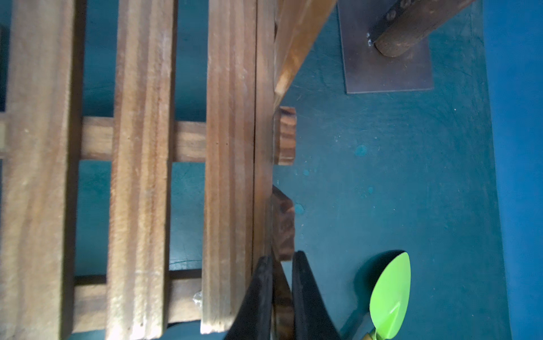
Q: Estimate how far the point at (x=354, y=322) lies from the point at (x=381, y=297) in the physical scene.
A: 0.051m
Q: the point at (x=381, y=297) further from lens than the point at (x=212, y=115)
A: yes
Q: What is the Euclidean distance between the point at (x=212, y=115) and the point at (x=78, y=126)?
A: 0.058m
